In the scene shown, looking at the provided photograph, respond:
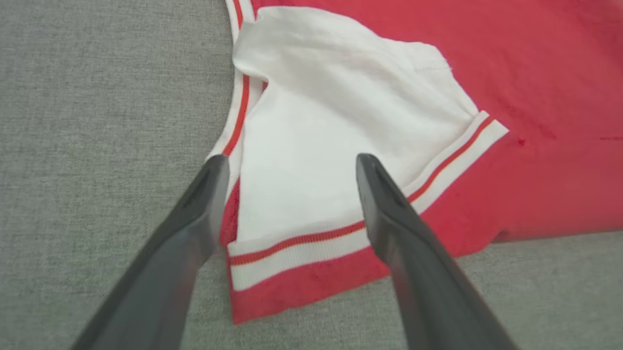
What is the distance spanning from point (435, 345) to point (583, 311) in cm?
17.5

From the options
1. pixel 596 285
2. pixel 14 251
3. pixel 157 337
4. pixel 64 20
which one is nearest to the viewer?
pixel 157 337

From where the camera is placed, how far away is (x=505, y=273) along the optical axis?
0.176 metres

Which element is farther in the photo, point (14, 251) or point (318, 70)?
point (318, 70)

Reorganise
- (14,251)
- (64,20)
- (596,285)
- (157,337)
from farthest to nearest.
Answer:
(596,285), (64,20), (14,251), (157,337)

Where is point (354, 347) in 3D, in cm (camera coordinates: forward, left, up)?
(14.5, -1.8, -7.2)

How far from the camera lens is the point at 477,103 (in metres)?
0.208

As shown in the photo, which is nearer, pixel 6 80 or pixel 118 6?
pixel 6 80

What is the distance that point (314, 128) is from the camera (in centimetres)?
16.6

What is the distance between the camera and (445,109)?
17.7cm

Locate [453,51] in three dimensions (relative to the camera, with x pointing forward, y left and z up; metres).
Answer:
(0.223, -0.096, 0.085)

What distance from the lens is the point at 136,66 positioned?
0.156 meters

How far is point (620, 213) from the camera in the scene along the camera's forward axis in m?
0.205

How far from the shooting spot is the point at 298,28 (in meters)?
0.155

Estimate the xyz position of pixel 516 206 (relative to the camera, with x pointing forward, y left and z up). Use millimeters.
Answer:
(184, -108, -16)

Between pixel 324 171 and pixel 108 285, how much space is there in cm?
10.3

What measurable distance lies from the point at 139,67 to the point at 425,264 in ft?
0.520

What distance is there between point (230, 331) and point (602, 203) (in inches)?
8.69

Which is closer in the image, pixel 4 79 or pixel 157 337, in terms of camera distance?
pixel 157 337

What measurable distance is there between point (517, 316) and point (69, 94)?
0.242 m

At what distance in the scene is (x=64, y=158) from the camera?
0.433 feet

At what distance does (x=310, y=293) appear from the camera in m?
0.138

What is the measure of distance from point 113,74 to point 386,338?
0.586ft
